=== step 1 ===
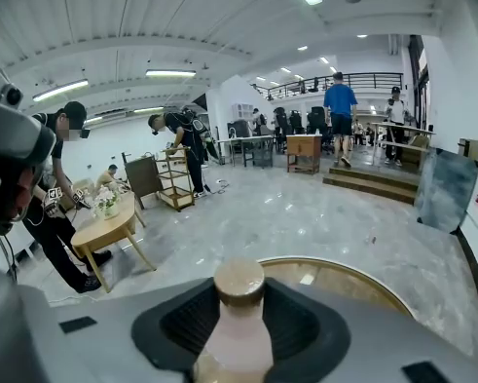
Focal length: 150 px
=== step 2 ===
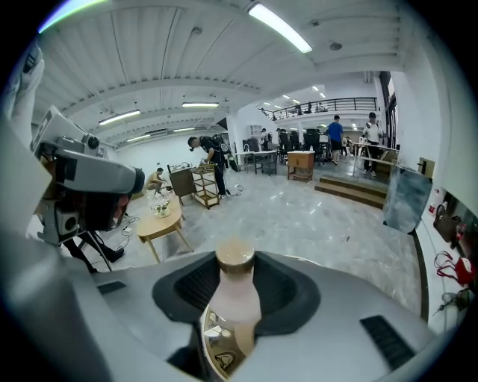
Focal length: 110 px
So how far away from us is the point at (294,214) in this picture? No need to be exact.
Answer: 1.5m
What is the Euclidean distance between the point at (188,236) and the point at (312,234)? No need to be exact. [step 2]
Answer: 1.6m
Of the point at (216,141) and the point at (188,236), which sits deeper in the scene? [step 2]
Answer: the point at (216,141)
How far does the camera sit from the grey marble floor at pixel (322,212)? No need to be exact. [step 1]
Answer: 1.4m
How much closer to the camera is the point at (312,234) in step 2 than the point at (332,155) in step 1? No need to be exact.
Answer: 1.9m
